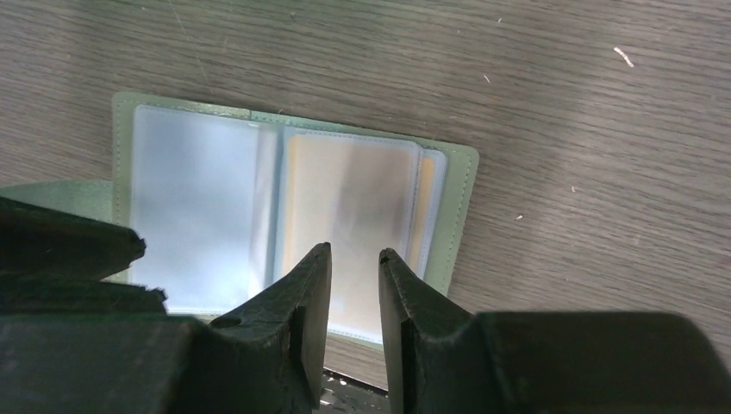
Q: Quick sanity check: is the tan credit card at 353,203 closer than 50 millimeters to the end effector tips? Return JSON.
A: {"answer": true}
